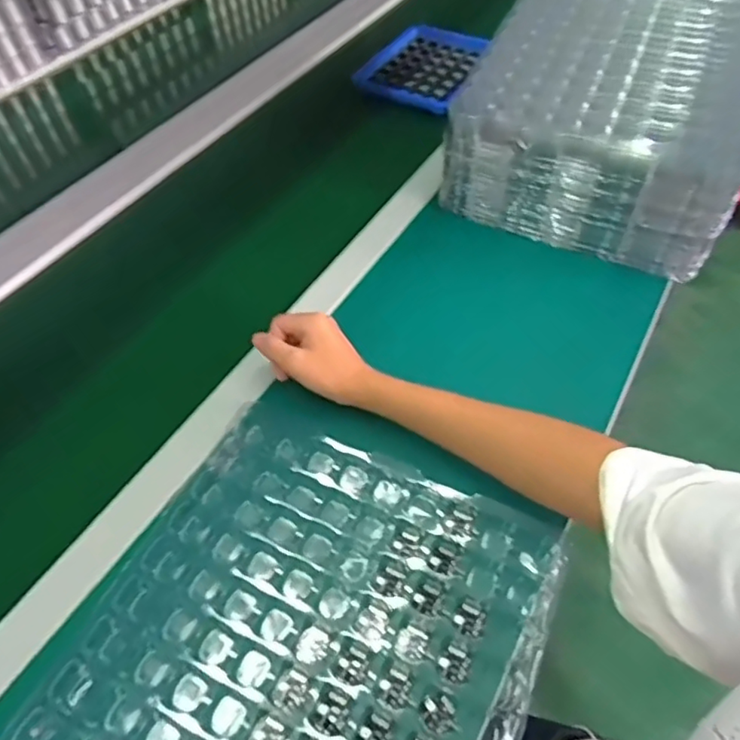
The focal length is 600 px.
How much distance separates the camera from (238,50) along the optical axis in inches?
52.07

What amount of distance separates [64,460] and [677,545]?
67.1 centimetres

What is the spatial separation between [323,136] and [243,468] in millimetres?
483

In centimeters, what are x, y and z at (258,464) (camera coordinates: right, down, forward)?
(-9.7, 8.1, 53.8)

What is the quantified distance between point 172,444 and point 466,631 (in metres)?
0.301

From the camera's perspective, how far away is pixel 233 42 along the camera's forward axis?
130.2 centimetres

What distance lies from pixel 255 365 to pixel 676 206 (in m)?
0.445

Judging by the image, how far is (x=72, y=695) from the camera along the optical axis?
0.442 m

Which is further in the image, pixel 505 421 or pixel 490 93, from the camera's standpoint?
pixel 490 93

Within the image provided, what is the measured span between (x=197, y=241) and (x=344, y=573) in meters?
0.455

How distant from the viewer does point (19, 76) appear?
3.181ft

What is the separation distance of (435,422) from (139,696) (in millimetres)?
288

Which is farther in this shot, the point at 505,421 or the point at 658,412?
the point at 658,412

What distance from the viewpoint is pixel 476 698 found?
42.8 centimetres

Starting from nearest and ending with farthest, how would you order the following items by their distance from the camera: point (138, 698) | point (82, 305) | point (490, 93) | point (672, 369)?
point (138, 698) < point (490, 93) < point (82, 305) < point (672, 369)

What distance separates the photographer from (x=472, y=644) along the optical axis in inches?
17.62

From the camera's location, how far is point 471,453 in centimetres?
49.0

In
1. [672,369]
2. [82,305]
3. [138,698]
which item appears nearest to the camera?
[138,698]

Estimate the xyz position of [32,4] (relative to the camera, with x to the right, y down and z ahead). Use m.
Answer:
(-0.553, -0.601, 0.951)

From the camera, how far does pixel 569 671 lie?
1.113 meters

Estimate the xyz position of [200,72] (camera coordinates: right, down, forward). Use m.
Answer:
(-0.364, -0.640, 1.249)

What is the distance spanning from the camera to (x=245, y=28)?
51.89 inches

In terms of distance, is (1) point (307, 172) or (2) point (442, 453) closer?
(2) point (442, 453)
